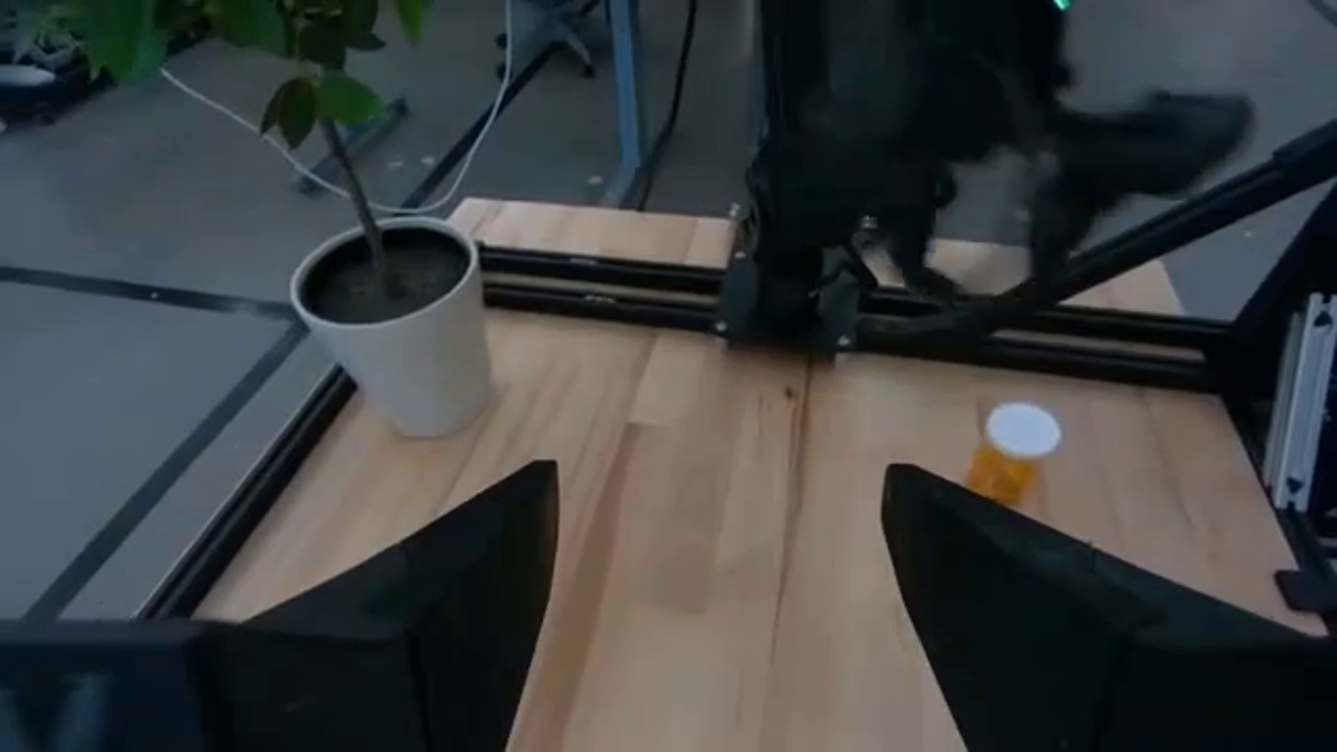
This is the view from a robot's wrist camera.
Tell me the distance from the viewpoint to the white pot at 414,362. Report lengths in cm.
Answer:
48.4 centimeters
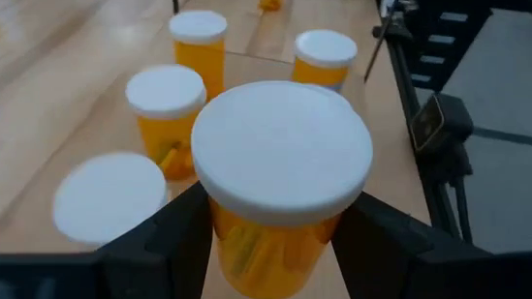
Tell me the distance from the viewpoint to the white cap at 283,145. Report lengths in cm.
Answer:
7.8 centimeters
